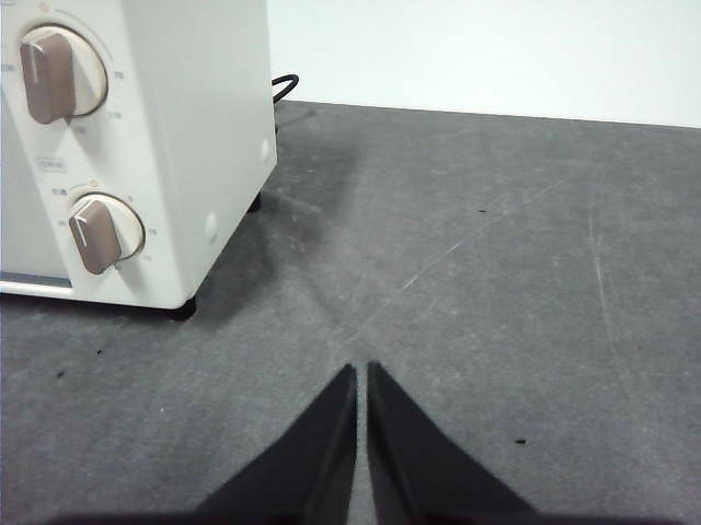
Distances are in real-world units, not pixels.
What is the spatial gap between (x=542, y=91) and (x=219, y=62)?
19.78 inches

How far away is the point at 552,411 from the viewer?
0.260m

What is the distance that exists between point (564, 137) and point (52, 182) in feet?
1.833

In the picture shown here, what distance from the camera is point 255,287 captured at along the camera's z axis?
33.7cm

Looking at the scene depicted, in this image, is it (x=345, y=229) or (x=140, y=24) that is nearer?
(x=140, y=24)

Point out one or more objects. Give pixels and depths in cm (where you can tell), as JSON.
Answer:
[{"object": "black cable", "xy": [294, 80]}, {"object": "oven", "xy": [153, 142], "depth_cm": 22.2}]

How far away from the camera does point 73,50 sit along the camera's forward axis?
19.8 cm

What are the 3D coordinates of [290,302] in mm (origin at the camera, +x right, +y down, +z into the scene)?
(-45, 27, 325)

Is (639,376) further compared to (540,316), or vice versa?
(540,316)

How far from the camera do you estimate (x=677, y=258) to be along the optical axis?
1.278 feet

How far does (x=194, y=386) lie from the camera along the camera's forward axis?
264 millimetres

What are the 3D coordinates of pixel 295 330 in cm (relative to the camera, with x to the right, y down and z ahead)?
(-3.9, 4.3, 30.3)

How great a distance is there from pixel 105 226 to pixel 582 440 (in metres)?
0.255

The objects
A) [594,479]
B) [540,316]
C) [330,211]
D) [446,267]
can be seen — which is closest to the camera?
[594,479]

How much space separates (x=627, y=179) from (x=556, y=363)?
1.017ft

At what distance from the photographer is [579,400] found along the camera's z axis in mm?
267

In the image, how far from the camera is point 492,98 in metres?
0.666

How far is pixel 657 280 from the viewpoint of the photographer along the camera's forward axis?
0.364 metres
